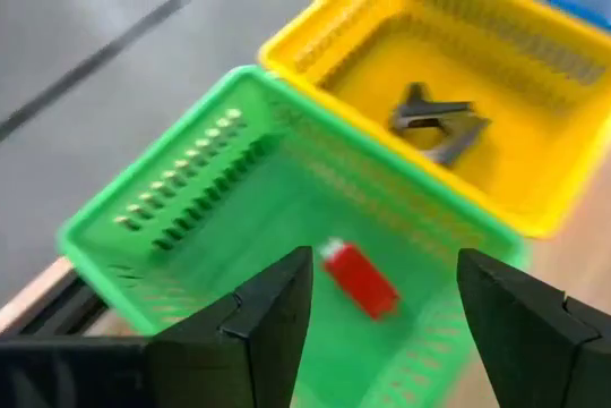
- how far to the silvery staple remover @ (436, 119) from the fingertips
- 5 inches
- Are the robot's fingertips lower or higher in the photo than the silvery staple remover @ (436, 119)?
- lower
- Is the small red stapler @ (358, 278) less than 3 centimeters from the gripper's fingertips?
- no
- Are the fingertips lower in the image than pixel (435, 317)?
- no
